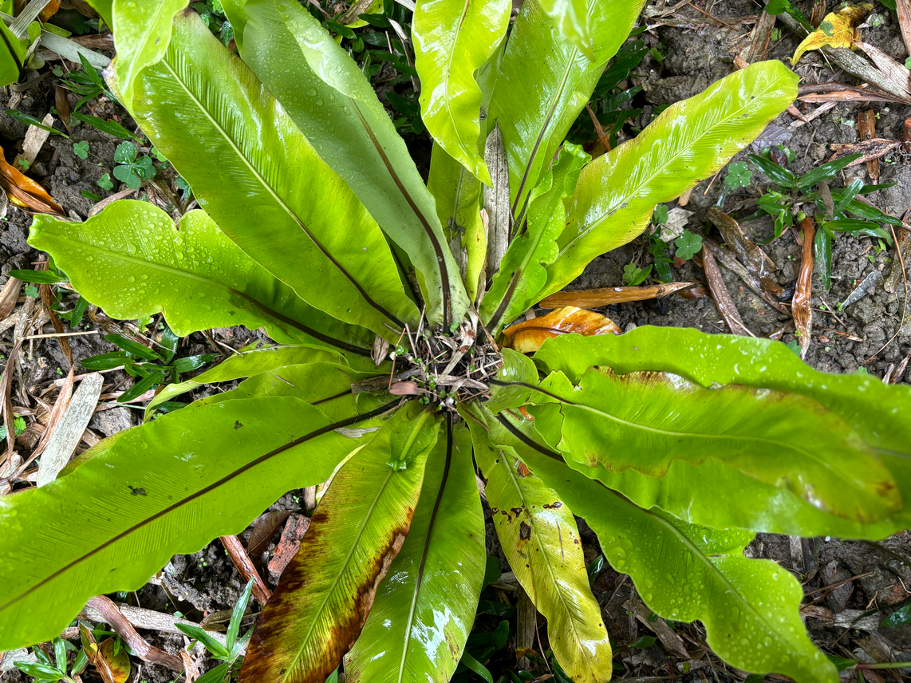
length of the small seedling near (146, 363): 4 inches
the wood chip near (610, 295) length estimate: 5 inches
depth reading for the yellow-green leaf near (665, 163): 16 inches
